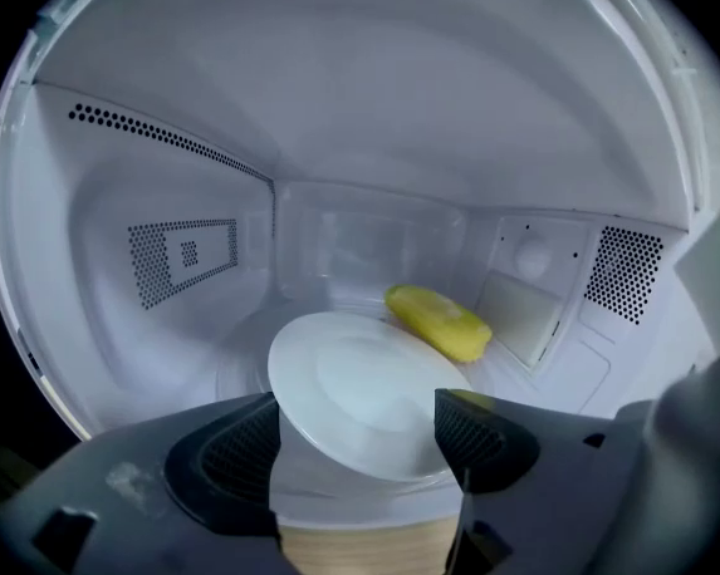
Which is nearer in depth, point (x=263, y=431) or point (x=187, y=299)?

point (x=263, y=431)

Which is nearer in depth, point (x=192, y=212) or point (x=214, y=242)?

point (x=192, y=212)

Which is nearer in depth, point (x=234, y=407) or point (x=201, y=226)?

point (x=234, y=407)

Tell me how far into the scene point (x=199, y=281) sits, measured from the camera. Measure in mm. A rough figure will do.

141mm

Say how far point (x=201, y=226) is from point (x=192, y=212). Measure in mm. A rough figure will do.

16mm

